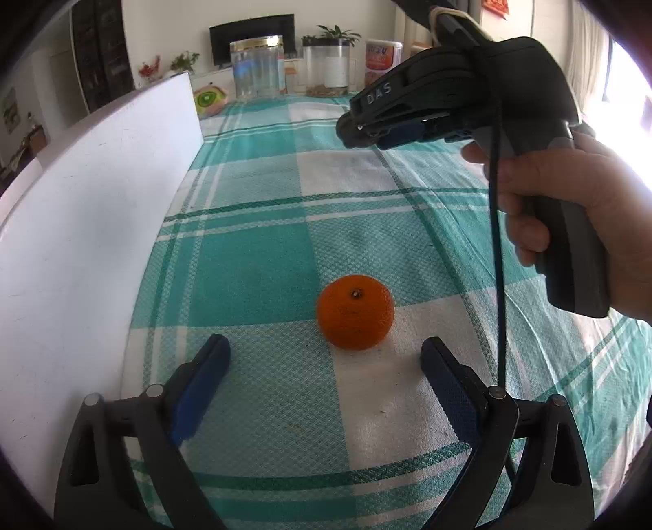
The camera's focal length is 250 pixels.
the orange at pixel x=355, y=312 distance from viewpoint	9.9cm
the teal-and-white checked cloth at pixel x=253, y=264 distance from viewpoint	14.5cm
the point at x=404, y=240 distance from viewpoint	15.7cm
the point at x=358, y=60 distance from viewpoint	34.2cm
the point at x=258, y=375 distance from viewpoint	10.6cm
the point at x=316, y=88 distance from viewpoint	36.8cm
